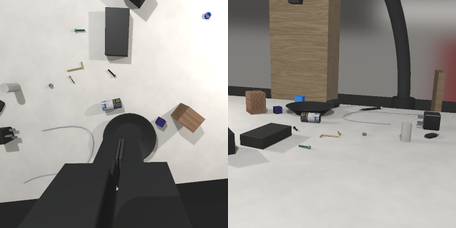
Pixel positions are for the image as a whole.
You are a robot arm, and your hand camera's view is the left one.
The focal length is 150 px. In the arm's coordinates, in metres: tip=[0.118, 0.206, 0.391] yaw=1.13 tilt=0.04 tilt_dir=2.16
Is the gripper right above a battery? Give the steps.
Battery: pixel (111, 104)
Where the gripper would land: (127, 100)
Error right in the picture ≈ -0.040 m
Error up in the picture ≈ -0.006 m
Picture right, in the arm's axes = (cos(yaw), sin(yaw)) = (cos(1.13), sin(1.13)) = (0.427, 0.904)
Picture up, in the arm's axes = (-sin(yaw), cos(yaw)) = (-0.904, 0.427)
Move = error right × picture right + error up × picture up = -0.040 × (0.427, 0.904) + (-0.006) × (-0.904, 0.427) = (-0.012, -0.039) m
New position = tip + move = (0.118, 0.206) + (-0.012, -0.039) = (0.106, 0.167) m
Length of the move = √((-0.012)² + (-0.039)²) = 0.041 m
Lined up (within 0.02 m)? 0.041 ≥ 0.02, so no
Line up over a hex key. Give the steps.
Hex key: pixel (77, 68)
Where the gripper would land: (127, 100)
Error right in the picture ≈ -0.125 m
Error up in the picture ≈ 0.088 m
Picture right, in the arm's axes = (cos(yaw), sin(yaw)) = (cos(1.13), sin(1.13)) = (0.427, 0.904)
Picture up, in the arm's axes = (-sin(yaw), cos(yaw)) = (-0.904, 0.427)
Move = error right × picture right + error up × picture up = -0.125 × (0.427, 0.904) + 0.088 × (-0.904, 0.427) = (-0.133, -0.075) m
New position = tip + move = (0.118, 0.206) + (-0.133, -0.075) = (-0.015, 0.131) m
Length of the move = √((-0.133)² + (-0.075)²) = 0.153 m
Lined up before moving (within 0.02 m)? 0.153 ≥ 0.02, so no
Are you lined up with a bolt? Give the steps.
Bolt: pixel (114, 75)
Where the gripper would land: (127, 100)
Error right in the picture ≈ -0.031 m
Error up in the picture ≈ 0.068 m
Picture right, in the arm's axes = (cos(yaw), sin(yaw)) = (cos(1.13), sin(1.13)) = (0.427, 0.904)
Picture up, in the arm's axes = (-sin(yaw), cos(yaw)) = (-0.904, 0.427)
Move = error right × picture right + error up × picture up = -0.031 × (0.427, 0.904) + 0.068 × (-0.904, 0.427) = (-0.075, 0.001) m
New position = tip + move = (0.118, 0.206) + (-0.075, 0.001) = (0.043, 0.207) m
Length of the move = √((-0.075)² + 0.001²) = 0.075 m
Lined up (within 0.02 m)? 0.075 ≥ 0.02, so no
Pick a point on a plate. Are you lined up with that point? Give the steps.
Plate: pixel (132, 130)
Where the gripper would land: (127, 100)
Error right in the picture ≈ 0.012 m
Error up in the picture ≈ -0.086 m
Picture right, in the arm's axes = (cos(yaw), sin(yaw)) = (cos(1.13), sin(1.13)) = (0.427, 0.904)
Picture up, in the arm's axes = (-sin(yaw), cos(yaw)) = (-0.904, 0.427)
Move = error right × picture right + error up × picture up = 0.012 × (0.427, 0.904) + (-0.086) × (-0.904, 0.427) = (0.083, -0.026) m
New position = tip + move = (0.118, 0.206) + (0.083, -0.026) = (0.201, 0.180) m
Length of the move = √(0.083² + (-0.026)²) = 0.087 m
Lined up (within 0.02 m)? 0.087 ≥ 0.02, so no
